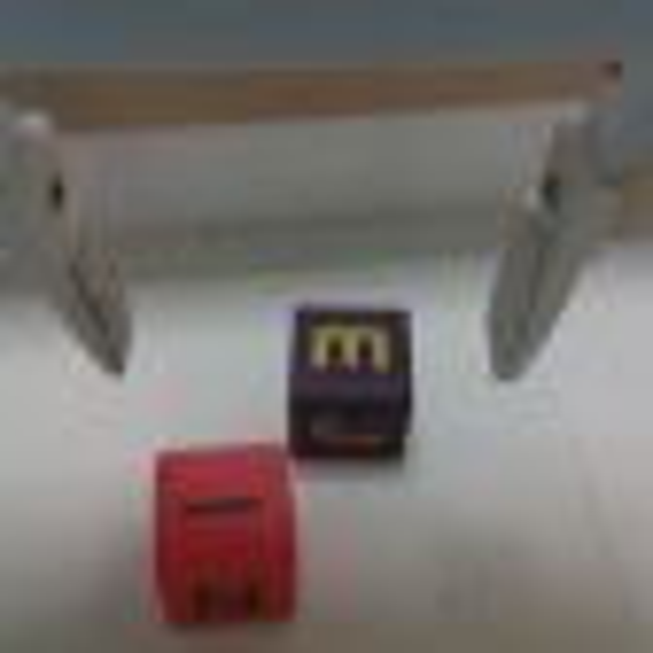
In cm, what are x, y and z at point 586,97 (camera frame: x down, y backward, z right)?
(-6.9, -24.5, 7.5)

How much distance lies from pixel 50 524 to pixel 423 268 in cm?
14.9

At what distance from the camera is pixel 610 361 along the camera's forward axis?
0.271 m

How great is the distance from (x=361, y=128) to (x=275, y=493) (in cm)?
13.5

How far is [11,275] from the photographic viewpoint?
11.22 inches

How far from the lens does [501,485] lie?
242 millimetres

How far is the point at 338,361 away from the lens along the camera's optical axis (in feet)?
0.749

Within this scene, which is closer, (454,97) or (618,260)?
(454,97)

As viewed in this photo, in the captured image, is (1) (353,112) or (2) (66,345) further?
(2) (66,345)

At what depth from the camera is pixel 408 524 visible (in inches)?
9.20

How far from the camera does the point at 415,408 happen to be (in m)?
0.257

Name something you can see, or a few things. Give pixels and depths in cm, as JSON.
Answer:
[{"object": "pink block", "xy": [229, 532], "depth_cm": 19.1}, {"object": "purple cube", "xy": [361, 384], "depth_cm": 22.4}]

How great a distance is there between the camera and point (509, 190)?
30.5 centimetres

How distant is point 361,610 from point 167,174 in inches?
6.09

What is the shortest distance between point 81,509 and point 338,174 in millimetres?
140

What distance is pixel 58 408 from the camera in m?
0.254

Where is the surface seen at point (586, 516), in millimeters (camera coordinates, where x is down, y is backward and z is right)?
(55, -237, 73)

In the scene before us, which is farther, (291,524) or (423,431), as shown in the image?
(423,431)
